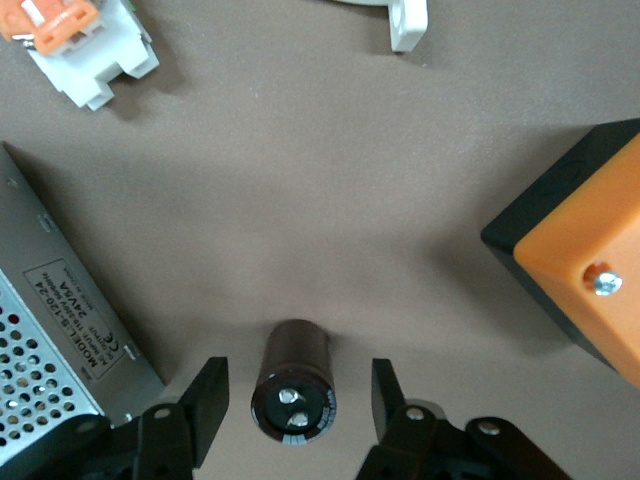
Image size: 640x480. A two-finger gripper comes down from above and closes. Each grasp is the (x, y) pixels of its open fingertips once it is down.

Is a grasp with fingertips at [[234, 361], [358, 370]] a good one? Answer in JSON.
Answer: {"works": true}

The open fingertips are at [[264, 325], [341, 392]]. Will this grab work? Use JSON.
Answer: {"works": true}

